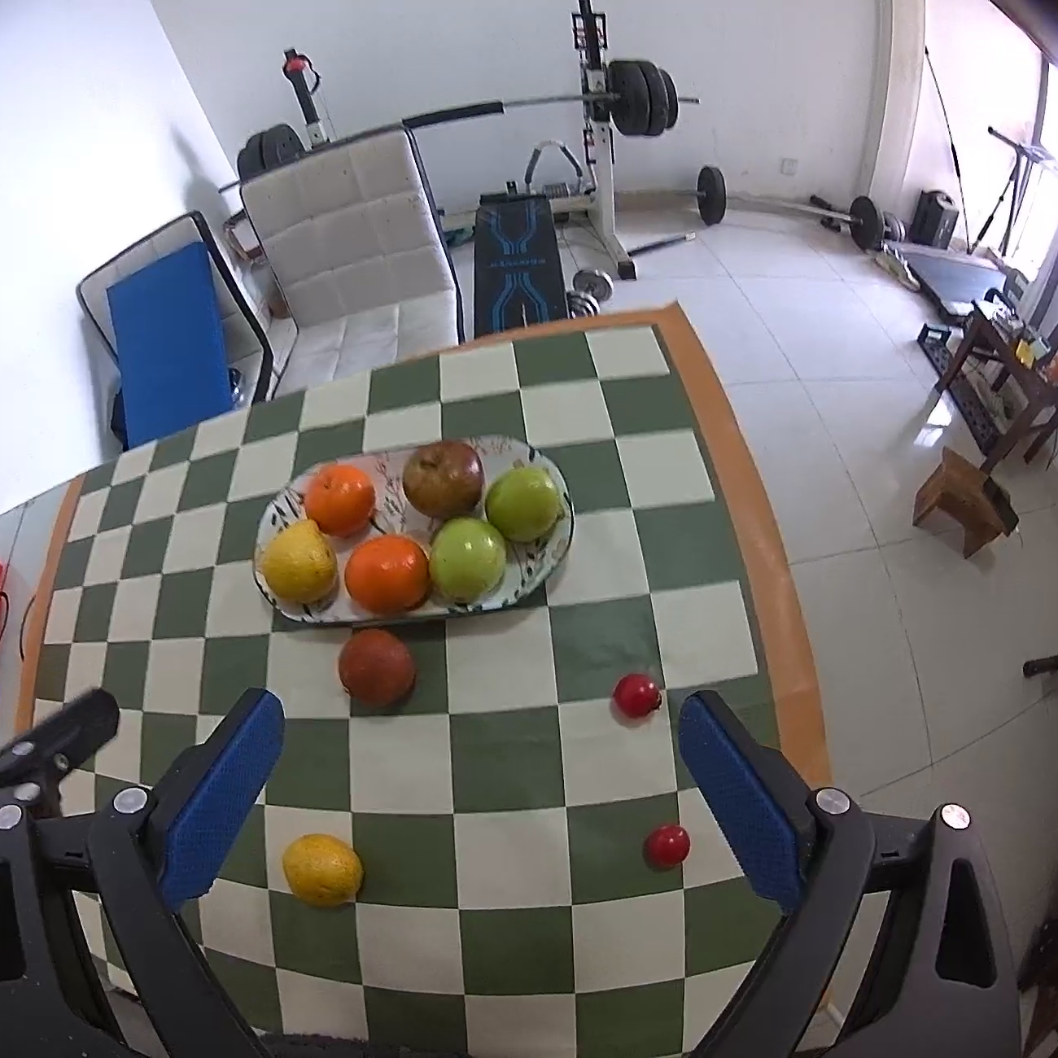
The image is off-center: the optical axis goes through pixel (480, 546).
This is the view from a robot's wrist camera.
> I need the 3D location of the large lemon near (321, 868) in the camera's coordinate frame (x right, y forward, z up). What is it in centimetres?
(-10.3, 27.3, -21.0)
